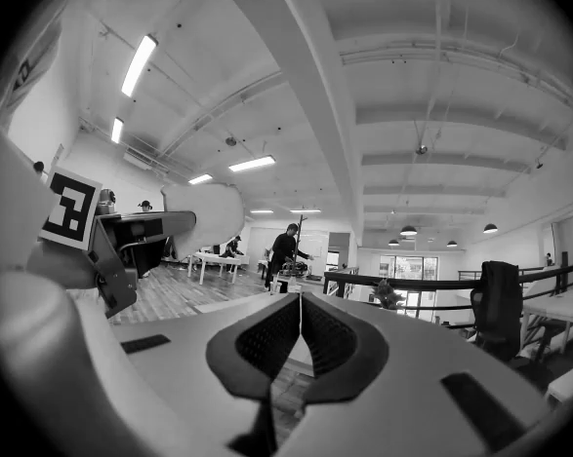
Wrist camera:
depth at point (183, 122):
254 centimetres.
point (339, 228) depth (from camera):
623 centimetres.
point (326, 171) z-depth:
418 centimetres.
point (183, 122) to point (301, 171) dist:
346 centimetres.
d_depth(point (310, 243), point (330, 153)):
528 centimetres.
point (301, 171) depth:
445 centimetres.
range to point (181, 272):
415 centimetres.
